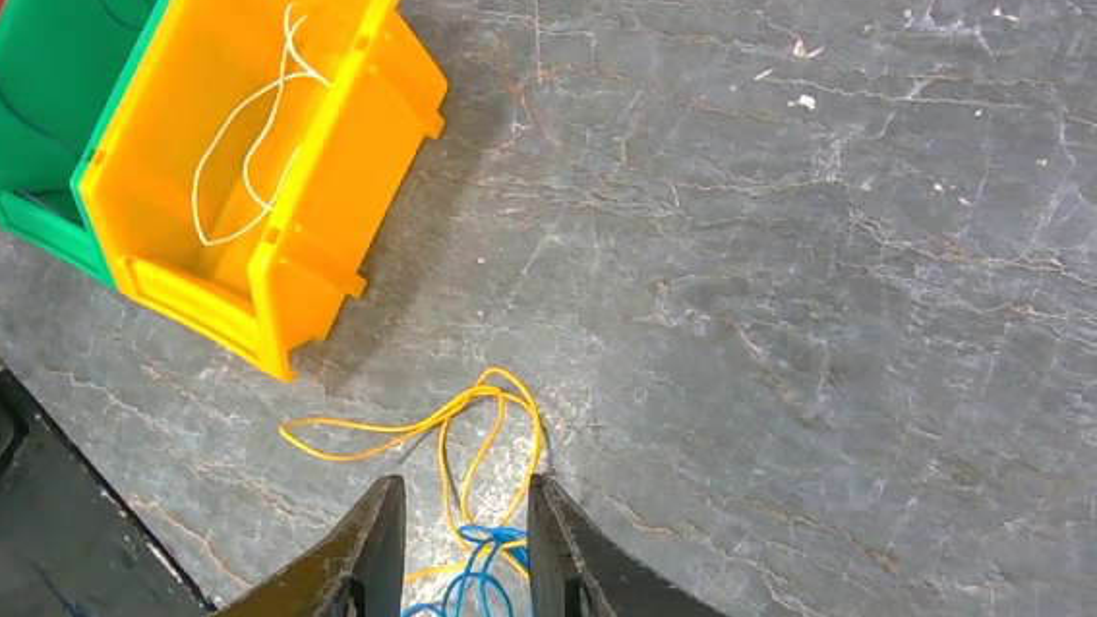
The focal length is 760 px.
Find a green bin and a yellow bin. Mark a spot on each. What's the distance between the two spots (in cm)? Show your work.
Green bin: pixel (76, 14), depth ≈ 42.8 cm
Yellow bin: pixel (266, 291), depth ≈ 31.0 cm
Offset in the image plane ≈ 22.6 cm
Depth offset = 42.8 - 31.0 = 11.8 cm
Straight-line distance = √(offset in the image plane² + depth offset²) = √(22.6² + 11.8²) = 25.5 cm
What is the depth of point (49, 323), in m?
0.461
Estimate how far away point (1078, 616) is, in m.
0.253
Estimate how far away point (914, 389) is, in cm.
28.4
